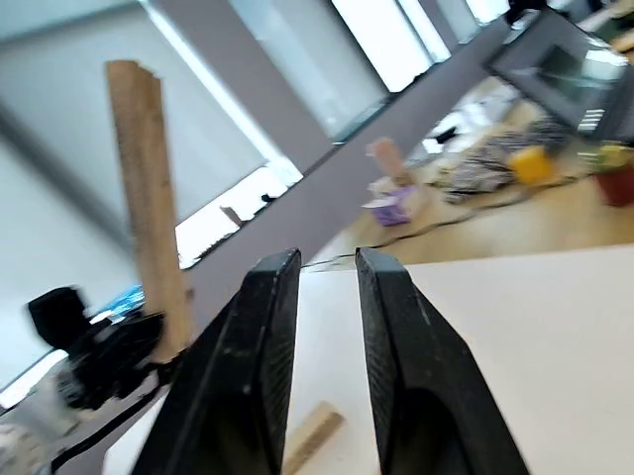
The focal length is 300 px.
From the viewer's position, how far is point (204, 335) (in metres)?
0.062

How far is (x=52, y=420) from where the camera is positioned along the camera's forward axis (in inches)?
11.39

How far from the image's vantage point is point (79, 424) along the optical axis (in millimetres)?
289

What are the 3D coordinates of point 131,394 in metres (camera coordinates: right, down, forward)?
(-0.189, 0.146, 0.296)

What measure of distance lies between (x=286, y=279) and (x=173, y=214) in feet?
0.795

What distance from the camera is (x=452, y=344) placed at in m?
0.059

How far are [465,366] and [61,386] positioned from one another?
1.226ft

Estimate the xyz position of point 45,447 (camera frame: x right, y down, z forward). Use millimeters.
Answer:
(-269, 196, 285)

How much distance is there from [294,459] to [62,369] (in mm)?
277

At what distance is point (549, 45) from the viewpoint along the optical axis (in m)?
0.570

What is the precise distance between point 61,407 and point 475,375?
0.385 metres

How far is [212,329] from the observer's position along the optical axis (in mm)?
62

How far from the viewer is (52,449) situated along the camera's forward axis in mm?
287

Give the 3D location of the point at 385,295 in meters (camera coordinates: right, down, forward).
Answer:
(0.014, 0.011, 0.068)

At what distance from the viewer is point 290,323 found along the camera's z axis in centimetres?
7.9

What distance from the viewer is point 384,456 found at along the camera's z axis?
65mm
